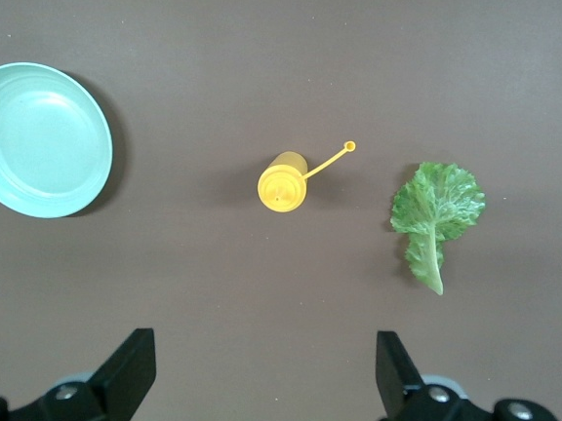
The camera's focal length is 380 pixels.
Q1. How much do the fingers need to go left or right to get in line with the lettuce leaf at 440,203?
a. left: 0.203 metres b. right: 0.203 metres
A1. b

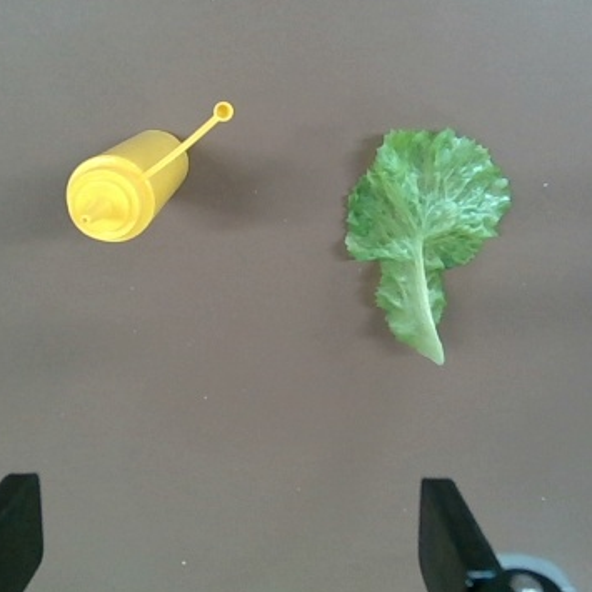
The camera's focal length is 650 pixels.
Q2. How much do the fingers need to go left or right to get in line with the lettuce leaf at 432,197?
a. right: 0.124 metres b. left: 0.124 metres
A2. a

